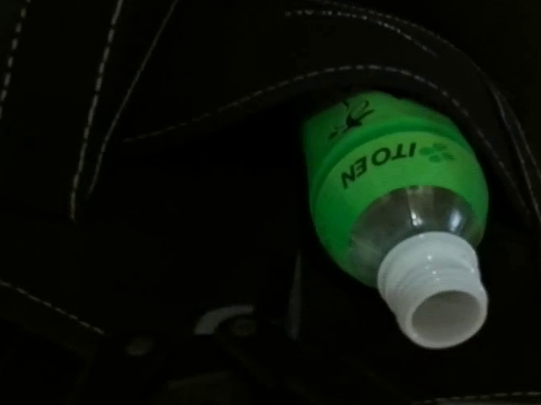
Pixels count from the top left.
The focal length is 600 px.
**Question:** Select the object that is smaller in real life: the white cap at pixel (431, 289) or the bottle at pixel (395, 176).
A: the bottle
B: the white cap
**Answer:** B: the white cap

**Question:** To bring the white cap at pixel (431, 289) to the black bag at pixel (62, 218), is the motion to the right or to the left in the image?
A: left
B: right
**Answer:** A: left

**Question:** Horizontal direction for moving the black bag at pixel (62, 218) to the bottle at pixel (395, 176)? (left/right)
A: right
B: left
**Answer:** A: right

**Question:** In this photo, which way must the black bag at pixel (62, 218) travel vertically to reach the white cap at pixel (431, 289): up or down?
A: down
B: up
**Answer:** A: down

